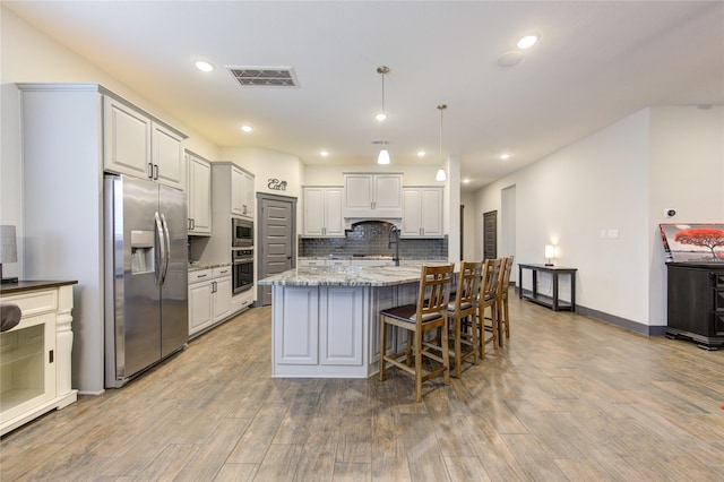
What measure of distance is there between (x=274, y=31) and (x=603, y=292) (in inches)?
211

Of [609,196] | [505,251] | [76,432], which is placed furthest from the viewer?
[505,251]

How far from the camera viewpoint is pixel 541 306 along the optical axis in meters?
5.51

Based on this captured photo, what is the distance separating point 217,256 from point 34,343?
8.31ft

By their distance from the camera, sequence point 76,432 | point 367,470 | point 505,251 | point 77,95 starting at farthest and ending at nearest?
point 505,251, point 77,95, point 76,432, point 367,470

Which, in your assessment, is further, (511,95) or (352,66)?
(511,95)

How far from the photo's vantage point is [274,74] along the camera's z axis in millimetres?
3045

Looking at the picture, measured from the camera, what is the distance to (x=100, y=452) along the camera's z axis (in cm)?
171

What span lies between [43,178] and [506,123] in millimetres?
5014

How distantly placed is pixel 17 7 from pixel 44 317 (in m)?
2.23

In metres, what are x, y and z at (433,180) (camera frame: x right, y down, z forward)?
(1.54, -1.30, 6.50)

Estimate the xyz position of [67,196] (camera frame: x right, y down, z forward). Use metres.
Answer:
(-2.24, -0.34, 2.30)

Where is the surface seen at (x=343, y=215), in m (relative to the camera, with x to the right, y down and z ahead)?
(-0.39, -0.53, 6.29)

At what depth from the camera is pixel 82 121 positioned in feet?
7.52

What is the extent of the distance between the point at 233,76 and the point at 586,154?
17.1 feet

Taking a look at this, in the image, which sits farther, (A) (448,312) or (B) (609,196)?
(B) (609,196)

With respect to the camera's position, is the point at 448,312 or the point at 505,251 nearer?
the point at 448,312

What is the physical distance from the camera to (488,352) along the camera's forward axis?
3.27 m

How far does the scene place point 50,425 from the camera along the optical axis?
1946 mm

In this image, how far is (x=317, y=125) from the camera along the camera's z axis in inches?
172

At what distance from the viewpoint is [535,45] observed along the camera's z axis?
2.55 m

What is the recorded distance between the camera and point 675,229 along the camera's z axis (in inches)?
147

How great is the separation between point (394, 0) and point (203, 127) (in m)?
3.57
